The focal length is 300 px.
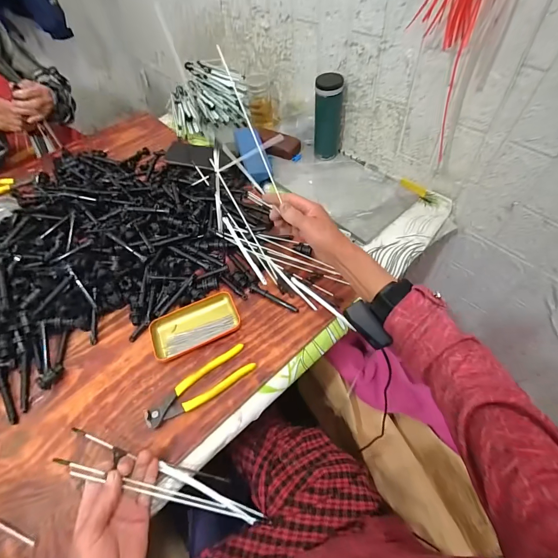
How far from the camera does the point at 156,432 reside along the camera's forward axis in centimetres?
44.7

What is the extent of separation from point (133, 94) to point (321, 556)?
2.199m

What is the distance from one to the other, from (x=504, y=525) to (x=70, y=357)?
1.963ft

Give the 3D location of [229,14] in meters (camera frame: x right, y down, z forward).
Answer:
(-0.136, -0.732, 0.806)

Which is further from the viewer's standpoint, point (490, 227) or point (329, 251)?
point (490, 227)

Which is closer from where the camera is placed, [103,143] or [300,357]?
[300,357]

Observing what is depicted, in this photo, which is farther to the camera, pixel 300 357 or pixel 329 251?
pixel 300 357

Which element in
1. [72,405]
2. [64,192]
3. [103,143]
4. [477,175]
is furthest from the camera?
[103,143]

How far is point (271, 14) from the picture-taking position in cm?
70.1

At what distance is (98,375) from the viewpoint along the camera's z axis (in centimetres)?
50.2

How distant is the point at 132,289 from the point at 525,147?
72.2cm

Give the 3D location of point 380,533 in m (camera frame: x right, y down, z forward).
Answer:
(0.161, 0.403, 0.504)

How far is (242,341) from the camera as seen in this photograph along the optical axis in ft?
1.678

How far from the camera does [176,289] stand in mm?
554

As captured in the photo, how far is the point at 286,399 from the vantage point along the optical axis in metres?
1.034

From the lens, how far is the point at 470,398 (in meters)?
0.305

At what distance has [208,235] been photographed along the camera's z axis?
0.610 meters

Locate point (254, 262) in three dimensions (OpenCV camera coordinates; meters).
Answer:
(-0.045, -0.032, 0.560)

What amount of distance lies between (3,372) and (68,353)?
0.094 meters

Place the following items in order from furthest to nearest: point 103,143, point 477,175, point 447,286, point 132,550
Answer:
point 103,143 → point 447,286 → point 477,175 → point 132,550

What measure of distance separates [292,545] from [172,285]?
1.512ft

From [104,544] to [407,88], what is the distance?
819mm

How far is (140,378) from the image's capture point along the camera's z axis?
49.3cm
